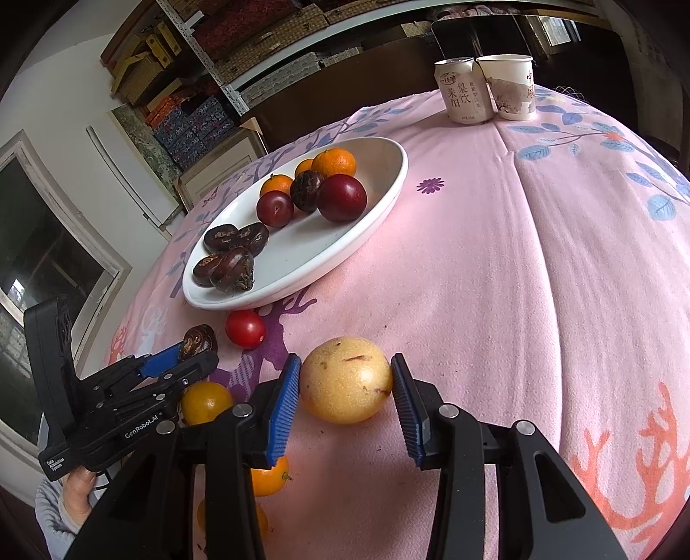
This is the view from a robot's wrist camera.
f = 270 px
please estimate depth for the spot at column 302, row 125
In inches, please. It's about 39.3 inches away.
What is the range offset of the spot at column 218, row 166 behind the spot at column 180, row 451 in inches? Roughly 42.0 inches.
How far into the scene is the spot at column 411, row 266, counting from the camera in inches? It's roughly 6.7 inches from the lens.
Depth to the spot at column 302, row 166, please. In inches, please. Its depth is about 10.9 inches.
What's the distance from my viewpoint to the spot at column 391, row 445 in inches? The spot at column 391, row 445 sits about 4.2 inches away.
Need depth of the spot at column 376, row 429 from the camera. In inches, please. The camera is 4.6 inches from the spot at column 376, row 429.
